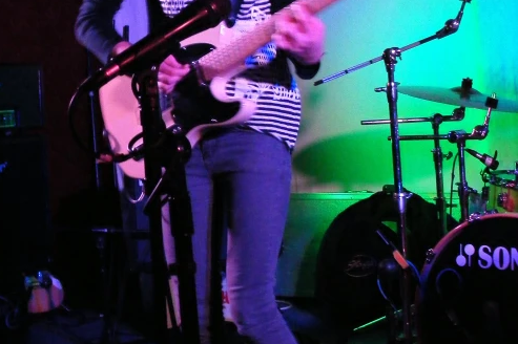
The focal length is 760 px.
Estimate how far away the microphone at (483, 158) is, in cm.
312.5
